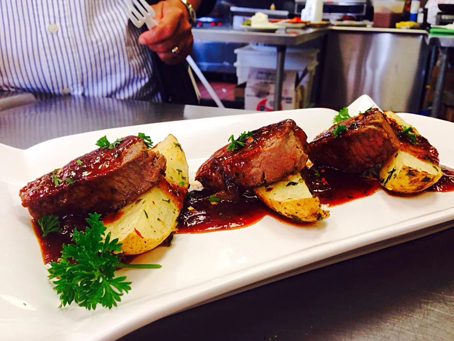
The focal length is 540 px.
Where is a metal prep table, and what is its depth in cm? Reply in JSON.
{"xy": [265, 40], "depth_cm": 270.9}
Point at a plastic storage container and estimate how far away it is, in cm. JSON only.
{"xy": [270, 59], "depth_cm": 337.1}
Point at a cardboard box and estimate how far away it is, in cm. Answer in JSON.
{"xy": [266, 90], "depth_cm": 332.8}
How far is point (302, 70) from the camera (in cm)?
345.7
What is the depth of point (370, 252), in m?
1.270
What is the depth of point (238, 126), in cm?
166.2
